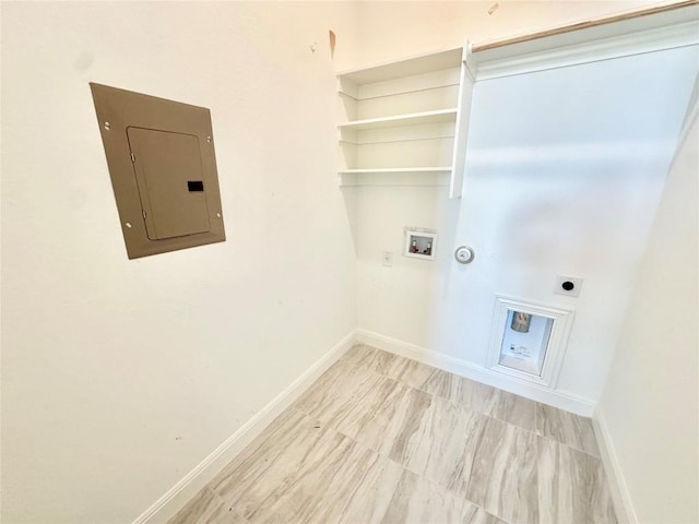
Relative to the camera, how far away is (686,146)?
1.16 meters

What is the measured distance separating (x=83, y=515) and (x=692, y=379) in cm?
210

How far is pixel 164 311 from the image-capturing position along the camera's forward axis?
107 cm

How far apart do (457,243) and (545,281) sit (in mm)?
546

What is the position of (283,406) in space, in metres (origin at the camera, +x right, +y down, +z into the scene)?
(-0.42, 0.91, 1.76)

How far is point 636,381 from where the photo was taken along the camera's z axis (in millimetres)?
1270

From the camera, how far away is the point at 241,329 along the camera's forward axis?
4.60 ft

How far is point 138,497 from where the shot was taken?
110 centimetres

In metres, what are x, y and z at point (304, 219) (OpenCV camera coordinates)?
(-0.27, -0.25, 1.69)

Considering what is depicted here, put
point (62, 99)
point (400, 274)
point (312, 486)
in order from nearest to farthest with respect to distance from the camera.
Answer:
point (62, 99) → point (312, 486) → point (400, 274)

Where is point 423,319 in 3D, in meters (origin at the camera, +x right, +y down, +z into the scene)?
(0.57, 0.44, 2.15)

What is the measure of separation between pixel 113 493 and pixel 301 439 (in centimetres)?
83

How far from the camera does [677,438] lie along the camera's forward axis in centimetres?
95

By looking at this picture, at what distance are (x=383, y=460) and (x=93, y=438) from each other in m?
1.25

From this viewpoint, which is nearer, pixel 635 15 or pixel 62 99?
pixel 62 99

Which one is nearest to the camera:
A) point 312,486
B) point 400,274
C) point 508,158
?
point 312,486

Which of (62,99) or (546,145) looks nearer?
(62,99)

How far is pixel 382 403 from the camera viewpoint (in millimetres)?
1841

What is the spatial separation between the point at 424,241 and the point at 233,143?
137 cm

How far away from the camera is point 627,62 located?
1287 millimetres

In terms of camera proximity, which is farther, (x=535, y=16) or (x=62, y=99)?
(x=535, y=16)

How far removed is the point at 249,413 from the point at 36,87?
5.07ft

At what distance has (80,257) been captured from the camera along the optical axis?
33.4 inches
